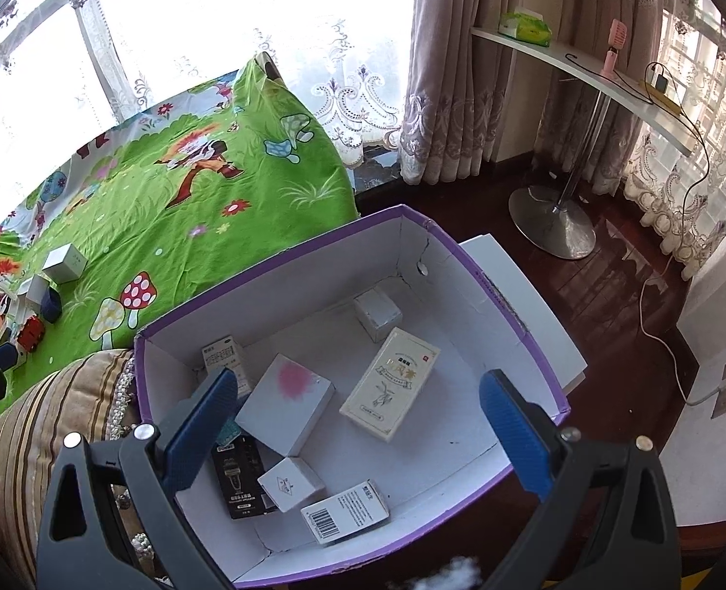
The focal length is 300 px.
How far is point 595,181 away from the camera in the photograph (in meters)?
1.03

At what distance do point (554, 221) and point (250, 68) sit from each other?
1.19m

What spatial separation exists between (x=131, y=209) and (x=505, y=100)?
1.21 meters

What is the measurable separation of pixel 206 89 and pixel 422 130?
0.67m

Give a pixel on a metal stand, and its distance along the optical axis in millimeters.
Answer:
[554, 223], 1034 millimeters

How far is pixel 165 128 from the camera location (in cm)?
48.9

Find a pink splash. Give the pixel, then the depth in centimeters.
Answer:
(294, 378), 27.9 centimeters

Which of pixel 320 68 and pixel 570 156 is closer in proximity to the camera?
pixel 320 68

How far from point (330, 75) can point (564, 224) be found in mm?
1051

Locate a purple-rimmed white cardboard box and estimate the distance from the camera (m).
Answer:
[452,253], 0.259 m

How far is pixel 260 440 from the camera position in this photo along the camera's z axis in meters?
0.25

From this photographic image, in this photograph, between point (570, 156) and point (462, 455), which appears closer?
point (462, 455)

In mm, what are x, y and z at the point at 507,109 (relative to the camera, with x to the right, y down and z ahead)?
(575, -723, 914)

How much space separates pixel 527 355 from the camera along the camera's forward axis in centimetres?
20.9

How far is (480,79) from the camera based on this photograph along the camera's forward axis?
735 millimetres

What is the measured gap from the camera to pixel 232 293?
0.844 ft

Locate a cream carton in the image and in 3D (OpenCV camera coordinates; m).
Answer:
[389,384], at (0.023, 0.079, 0.256)

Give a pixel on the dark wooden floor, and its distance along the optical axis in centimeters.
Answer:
[613, 301], 89.5 centimeters

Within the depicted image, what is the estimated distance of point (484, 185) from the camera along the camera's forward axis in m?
1.19

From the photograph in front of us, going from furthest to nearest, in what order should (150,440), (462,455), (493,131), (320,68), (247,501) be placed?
(493,131)
(320,68)
(462,455)
(247,501)
(150,440)

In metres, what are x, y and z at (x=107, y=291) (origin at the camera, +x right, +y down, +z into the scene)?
(-0.310, 0.000, 0.265)

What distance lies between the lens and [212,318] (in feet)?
0.88
